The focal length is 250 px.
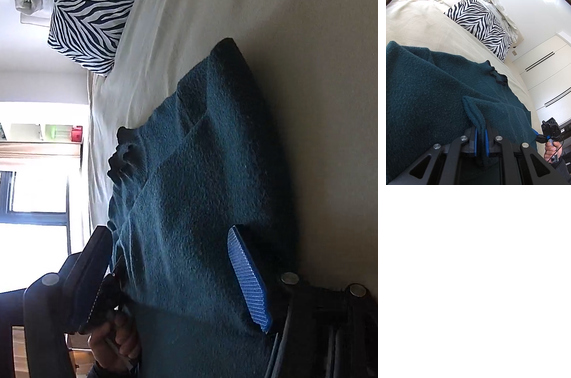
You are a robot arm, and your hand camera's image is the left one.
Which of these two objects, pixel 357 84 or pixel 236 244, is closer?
pixel 357 84

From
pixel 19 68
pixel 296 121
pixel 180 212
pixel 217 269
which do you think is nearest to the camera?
pixel 296 121

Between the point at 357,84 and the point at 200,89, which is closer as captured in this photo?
the point at 357,84

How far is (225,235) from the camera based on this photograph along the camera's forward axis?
0.139 meters

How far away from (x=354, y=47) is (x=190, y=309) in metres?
0.192

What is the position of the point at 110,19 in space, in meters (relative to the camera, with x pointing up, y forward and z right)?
(0.423, 0.480, -0.192)

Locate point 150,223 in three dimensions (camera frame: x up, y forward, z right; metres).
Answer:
(-0.034, 0.237, -0.038)

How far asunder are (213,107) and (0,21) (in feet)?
7.221

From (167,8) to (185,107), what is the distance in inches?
5.85

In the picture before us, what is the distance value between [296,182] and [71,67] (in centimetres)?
237.3

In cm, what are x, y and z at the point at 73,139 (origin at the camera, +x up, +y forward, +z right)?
(52.7, 241.1, -126.0)

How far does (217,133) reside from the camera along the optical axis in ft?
0.464

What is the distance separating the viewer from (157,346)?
24.7 cm

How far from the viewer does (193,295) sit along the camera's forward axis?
17.0 cm

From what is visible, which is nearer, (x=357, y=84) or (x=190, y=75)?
(x=357, y=84)

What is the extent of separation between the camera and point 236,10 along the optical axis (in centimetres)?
12.0

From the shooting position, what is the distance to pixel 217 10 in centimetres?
13.8

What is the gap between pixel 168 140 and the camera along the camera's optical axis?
214 millimetres

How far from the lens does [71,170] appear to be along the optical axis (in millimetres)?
2513

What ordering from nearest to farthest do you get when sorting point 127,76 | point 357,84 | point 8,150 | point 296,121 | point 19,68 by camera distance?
point 357,84, point 296,121, point 127,76, point 19,68, point 8,150

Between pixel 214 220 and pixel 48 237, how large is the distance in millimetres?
2709

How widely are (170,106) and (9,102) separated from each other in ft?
7.135

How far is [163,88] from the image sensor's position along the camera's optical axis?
9.17 inches
